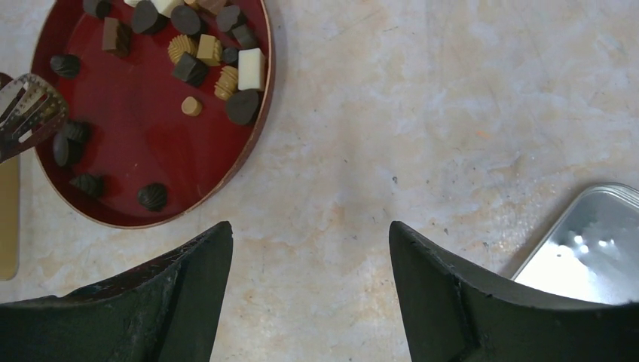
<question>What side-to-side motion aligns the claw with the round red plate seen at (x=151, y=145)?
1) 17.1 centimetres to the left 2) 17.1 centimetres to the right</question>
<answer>1)</answer>
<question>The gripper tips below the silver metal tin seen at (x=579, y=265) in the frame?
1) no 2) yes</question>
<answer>1)</answer>
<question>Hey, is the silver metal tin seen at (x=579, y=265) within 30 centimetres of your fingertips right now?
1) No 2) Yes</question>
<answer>2)</answer>
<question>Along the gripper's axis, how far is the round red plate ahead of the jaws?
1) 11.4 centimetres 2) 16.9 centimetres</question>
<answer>2)</answer>
